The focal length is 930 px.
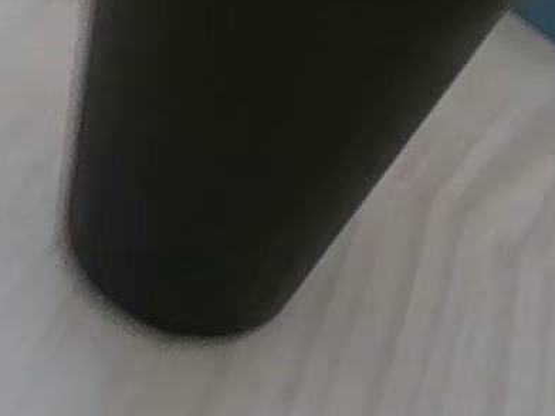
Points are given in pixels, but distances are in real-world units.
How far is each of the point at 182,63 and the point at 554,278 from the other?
15.6cm

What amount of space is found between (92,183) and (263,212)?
0.04 m

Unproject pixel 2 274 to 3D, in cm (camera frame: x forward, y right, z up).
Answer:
(21.5, -6.6, -1.6)

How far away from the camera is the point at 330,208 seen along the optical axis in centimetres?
19.9

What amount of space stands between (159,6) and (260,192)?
46 millimetres

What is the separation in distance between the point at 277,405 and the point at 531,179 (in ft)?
0.44

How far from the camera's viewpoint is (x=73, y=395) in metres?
0.20

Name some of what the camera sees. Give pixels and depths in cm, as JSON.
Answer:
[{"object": "cup", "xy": [286, 7], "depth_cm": 15.1}]

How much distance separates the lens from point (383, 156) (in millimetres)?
193

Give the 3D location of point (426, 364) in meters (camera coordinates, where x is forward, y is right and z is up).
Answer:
(0.240, 0.037, -0.040)

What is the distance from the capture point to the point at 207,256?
0.664 feet

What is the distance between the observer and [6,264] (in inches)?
8.56

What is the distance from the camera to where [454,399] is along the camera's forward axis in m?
0.24

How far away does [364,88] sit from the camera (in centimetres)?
16.9

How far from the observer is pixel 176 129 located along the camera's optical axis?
17.5 centimetres
